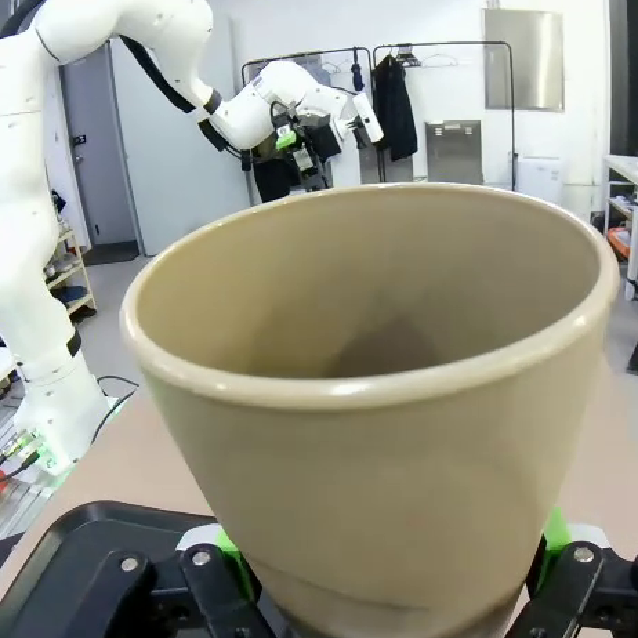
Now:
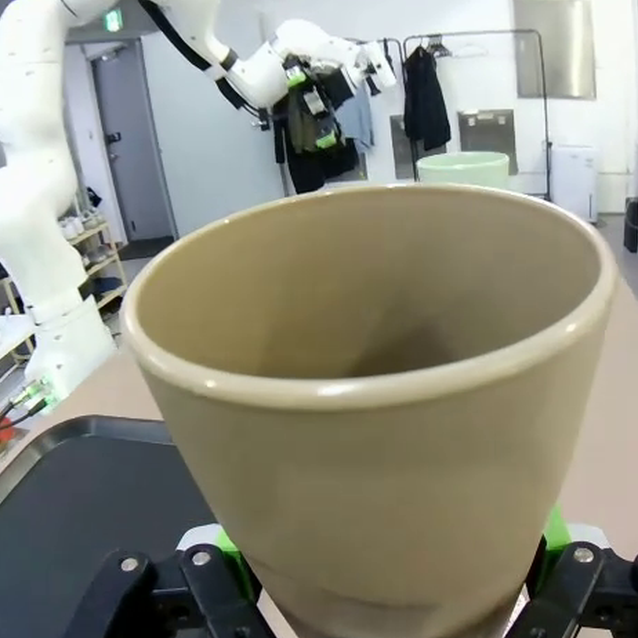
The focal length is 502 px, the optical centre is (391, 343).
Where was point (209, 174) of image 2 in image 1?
[174, 180]
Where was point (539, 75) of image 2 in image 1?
[507, 86]
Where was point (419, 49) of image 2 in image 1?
[388, 57]
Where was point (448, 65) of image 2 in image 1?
[416, 75]
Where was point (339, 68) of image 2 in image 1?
[325, 119]
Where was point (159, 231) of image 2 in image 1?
[123, 235]
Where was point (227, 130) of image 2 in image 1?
[193, 140]
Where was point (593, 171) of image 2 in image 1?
[558, 184]
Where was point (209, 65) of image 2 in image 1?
[192, 108]
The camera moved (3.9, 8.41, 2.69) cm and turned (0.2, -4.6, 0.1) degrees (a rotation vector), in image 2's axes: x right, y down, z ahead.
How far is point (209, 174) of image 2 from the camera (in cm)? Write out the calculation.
Same point in image 1: (174, 180)
Lens distortion: too large to triangulate
Estimated depth ≈ 386.1 cm
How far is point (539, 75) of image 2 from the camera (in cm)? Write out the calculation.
Same point in image 1: (507, 86)
Lens distortion: too large to triangulate
Estimated depth ≈ 325.9 cm
